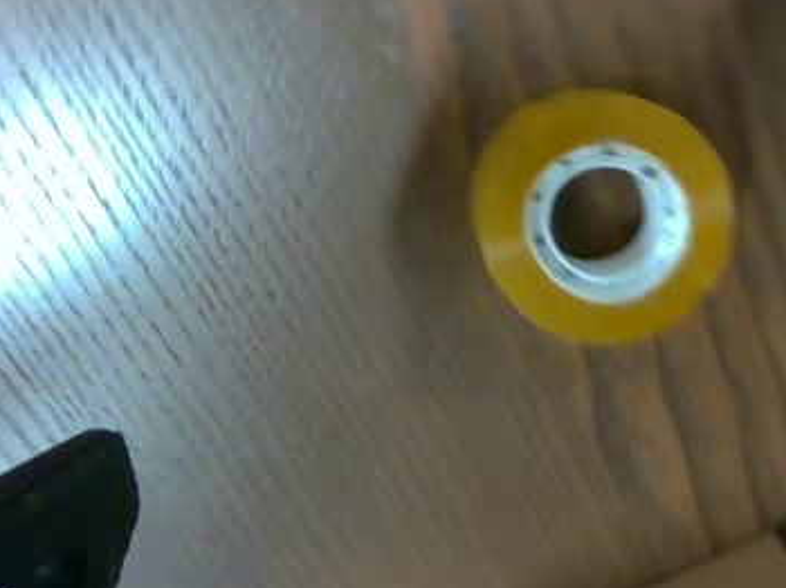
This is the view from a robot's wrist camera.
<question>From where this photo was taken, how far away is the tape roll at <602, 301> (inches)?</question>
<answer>6.3 in.</answer>
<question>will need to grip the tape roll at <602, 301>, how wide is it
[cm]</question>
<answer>5.6 cm.</answer>
